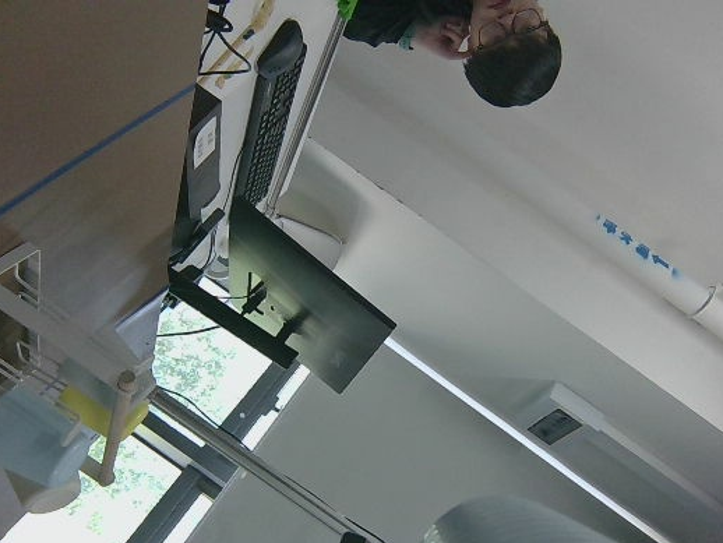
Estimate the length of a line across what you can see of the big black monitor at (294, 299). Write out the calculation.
True size ~ 31.3 cm
Opposite edges: (229, 245), (368, 359)
Apparent size = sqrt((368 - 229)**2 + (359 - 245)**2) = 180 px
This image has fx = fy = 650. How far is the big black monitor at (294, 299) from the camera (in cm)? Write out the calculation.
Depth = focal length * true size / apparent size = 650 * 31.3 / 180 = 113.0 cm
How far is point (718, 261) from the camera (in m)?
2.689
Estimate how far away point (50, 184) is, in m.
0.605
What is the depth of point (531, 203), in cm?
250.5
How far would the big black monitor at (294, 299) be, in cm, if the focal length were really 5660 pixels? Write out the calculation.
Depth = focal length * true size / apparent size = 5660 * 31.3 / 180 = 984.2 cm
